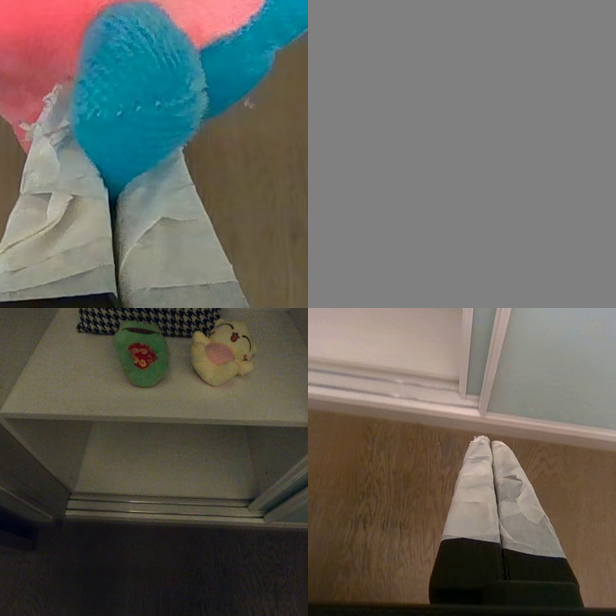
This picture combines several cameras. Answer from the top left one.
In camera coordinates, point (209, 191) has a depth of 68 centimeters.
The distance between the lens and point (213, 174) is 69 centimeters.
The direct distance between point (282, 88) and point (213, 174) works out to 14 centimeters.
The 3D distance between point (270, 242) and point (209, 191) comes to 8 centimeters.
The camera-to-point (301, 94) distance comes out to 73 centimeters.
